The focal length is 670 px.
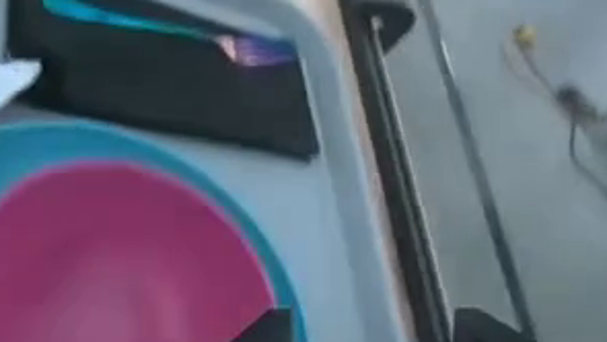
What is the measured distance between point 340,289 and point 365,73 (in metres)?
0.237

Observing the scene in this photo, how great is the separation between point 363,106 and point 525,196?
177.7 cm

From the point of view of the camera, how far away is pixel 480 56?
2537 mm

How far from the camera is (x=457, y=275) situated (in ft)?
6.063

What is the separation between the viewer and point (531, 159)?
238.8 cm

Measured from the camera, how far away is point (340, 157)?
0.555 metres

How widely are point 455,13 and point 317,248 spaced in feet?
7.418

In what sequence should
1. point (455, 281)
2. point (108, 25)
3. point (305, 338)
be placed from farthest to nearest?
point (455, 281) > point (108, 25) > point (305, 338)

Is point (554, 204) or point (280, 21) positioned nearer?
point (280, 21)

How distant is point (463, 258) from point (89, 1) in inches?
62.77

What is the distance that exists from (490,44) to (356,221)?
228.6 cm

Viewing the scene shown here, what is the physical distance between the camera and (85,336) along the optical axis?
1.143 feet

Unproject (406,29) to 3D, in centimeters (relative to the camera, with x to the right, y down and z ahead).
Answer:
(10.6, -14.3, 69.7)

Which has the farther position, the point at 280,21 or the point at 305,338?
the point at 280,21

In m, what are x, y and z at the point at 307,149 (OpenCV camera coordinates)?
(0.003, -0.016, 0.536)

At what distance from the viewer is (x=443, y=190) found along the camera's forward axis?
1997mm

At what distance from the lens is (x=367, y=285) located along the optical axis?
0.498 m

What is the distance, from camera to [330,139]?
0.566m

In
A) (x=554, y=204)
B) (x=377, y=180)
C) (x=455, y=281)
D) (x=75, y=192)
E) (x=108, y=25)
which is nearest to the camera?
(x=75, y=192)

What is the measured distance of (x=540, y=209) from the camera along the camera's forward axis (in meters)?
2.265

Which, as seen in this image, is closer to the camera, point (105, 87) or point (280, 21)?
point (105, 87)

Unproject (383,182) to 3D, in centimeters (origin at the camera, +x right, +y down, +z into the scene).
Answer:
(7.0, 1.1, 58.8)

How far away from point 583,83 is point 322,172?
2737 mm
